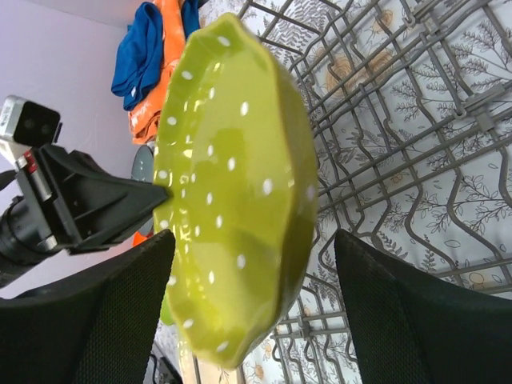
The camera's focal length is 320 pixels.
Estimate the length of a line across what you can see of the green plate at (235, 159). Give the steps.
Physical span: about 16.4 cm
Opposite edges: (235, 17), (235, 366)
Apparent span = 366 - 17 = 349 px
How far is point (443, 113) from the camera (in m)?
0.231
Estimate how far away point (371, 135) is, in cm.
28.0
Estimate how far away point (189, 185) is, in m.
0.241
